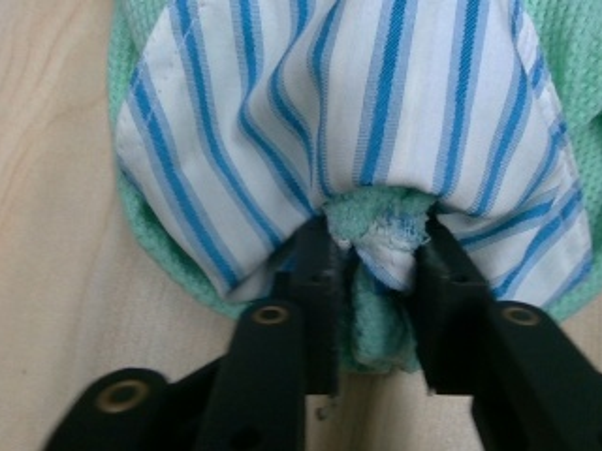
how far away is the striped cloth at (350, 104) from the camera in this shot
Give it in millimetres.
75 millimetres

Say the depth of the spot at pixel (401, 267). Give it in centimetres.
8.3 centimetres

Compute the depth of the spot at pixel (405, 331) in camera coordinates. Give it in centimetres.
8.8 centimetres

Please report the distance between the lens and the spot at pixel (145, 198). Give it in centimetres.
10.1 centimetres

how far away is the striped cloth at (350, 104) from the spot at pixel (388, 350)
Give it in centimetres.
5.2 centimetres

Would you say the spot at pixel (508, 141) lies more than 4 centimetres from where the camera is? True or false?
true

